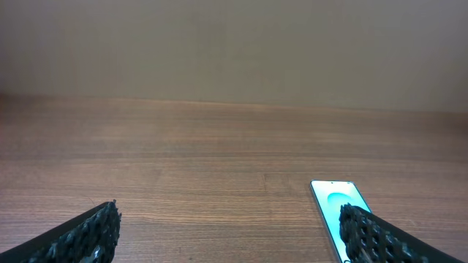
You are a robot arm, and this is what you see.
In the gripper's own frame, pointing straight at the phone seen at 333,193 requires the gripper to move down.
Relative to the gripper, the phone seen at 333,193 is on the right.
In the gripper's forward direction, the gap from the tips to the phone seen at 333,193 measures 7.6 in.
